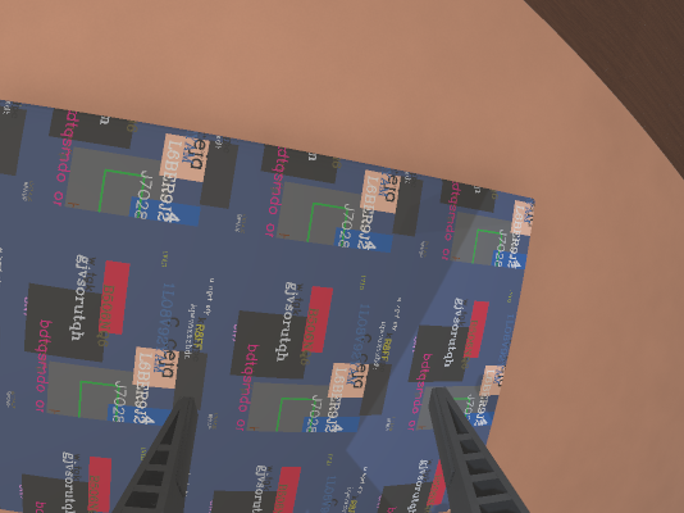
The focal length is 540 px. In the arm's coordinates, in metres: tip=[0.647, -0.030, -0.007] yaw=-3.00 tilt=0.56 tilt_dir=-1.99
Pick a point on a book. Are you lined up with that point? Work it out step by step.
Book: pixel (224, 317)
Where the gripper would land: (258, 341)
Offset right in the image ≈ -0.012 m
Offset up in the image ≈ 0.010 m
Image right, in the arm's axes = (cos(yaw), sin(yaw)) = (cos(-3.00), sin(-3.00)) = (-0.990, -0.141)
Image up, in the arm's axes = (-sin(yaw), cos(yaw)) = (0.141, -0.990)
Move = offset right × image right + offset up × image up = -0.012 × (-0.990, -0.141) + 0.010 × (0.141, -0.990) = (0.013, -0.008) m
Target = tip + move = (0.647, -0.030) + (0.013, -0.008) = (0.660, -0.038) m
Distance to move = √(0.013² + (-0.008)²) = 0.015 m
Lined up (within 0.02 m)? 0.015 < 0.02, so yes
